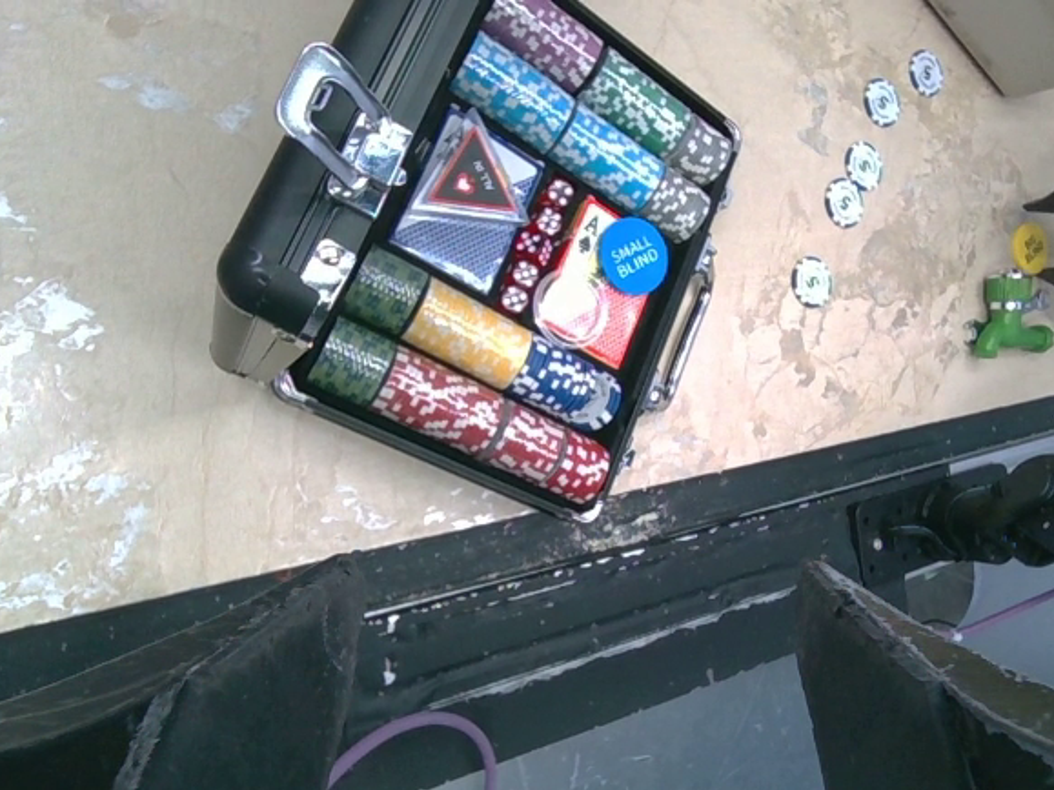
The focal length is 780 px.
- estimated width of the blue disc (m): 0.05
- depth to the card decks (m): 0.44
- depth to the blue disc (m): 0.50
